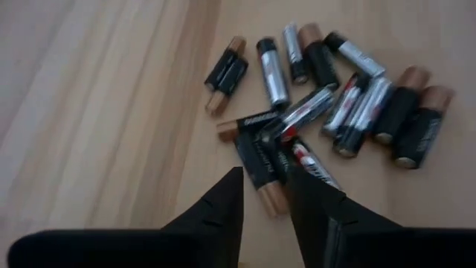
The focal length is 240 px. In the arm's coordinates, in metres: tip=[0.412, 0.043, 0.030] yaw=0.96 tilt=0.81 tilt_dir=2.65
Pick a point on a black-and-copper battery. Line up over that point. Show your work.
Black-and-copper battery: at (262, 167)
Spot straight below the gripper: (263, 189)
Gap right in the image ≈ 0.000 m
Gap up in the image ≈ 0.012 m
Image right, in the arm's axes = (cos(yaw), sin(yaw)) = (cos(0.96), sin(0.96)) = (0.574, 0.819)
Image up, in the arm's axes = (-sin(yaw), cos(yaw)) = (-0.819, 0.574)
Move = gap right × image right + gap up × image up = 0.000 × (0.574, 0.819) + 0.012 × (-0.819, 0.574) = (-0.010, 0.007) m
Goal = tip + move = (0.412, 0.043) + (-0.010, 0.007) = (0.402, 0.050) m
Distance to move = √((-0.010)² + 0.007²) = 0.012 m
Lined up before moving (within 0.02 m)? 0.012 < 0.02, so yes
